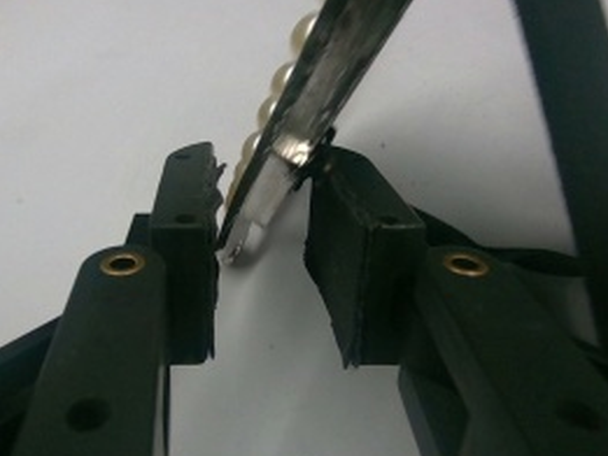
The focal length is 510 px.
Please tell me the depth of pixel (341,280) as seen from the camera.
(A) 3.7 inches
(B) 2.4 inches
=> A
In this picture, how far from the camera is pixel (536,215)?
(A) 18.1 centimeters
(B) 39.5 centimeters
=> A
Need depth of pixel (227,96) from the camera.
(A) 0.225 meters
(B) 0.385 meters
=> A
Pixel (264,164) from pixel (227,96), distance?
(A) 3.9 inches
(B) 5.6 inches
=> B
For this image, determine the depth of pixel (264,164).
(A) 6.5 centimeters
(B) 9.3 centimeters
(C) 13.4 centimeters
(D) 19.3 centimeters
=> B
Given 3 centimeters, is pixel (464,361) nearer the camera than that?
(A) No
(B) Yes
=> A
